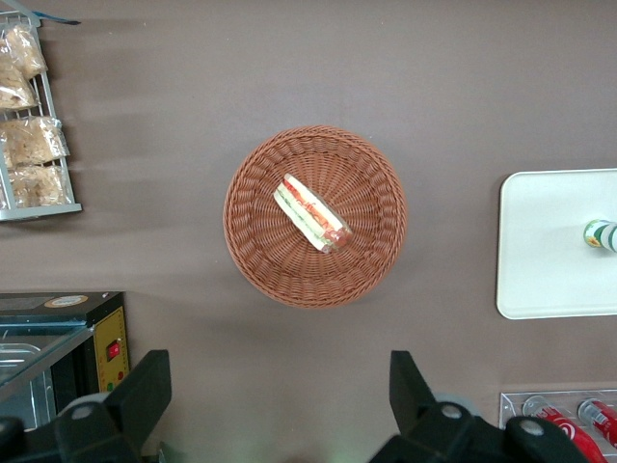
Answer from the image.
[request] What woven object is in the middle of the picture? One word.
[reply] Basket
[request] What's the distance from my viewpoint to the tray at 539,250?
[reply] 0.637 m
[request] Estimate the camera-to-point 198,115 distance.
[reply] 0.594 m
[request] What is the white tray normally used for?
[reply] It is used for holding or carrying food and other items.
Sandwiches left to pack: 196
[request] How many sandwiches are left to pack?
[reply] There are 196 sandwiches left to pack.
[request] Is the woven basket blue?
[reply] No, it's brown.
